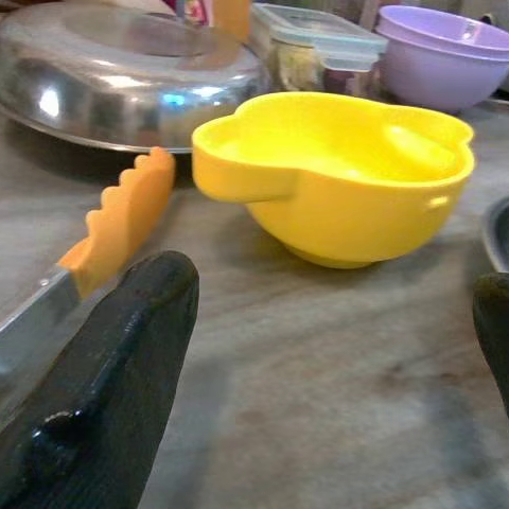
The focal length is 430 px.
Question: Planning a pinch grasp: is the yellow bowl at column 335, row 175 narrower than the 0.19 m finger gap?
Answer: Yes

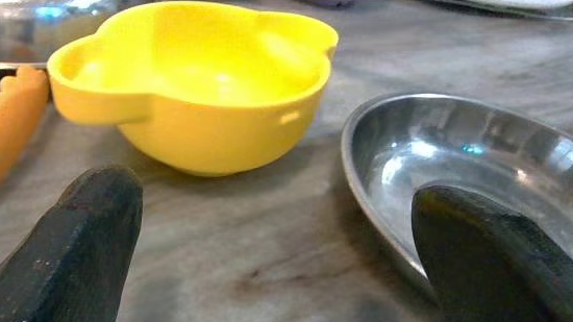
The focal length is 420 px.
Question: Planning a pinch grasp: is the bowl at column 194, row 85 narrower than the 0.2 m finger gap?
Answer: Yes

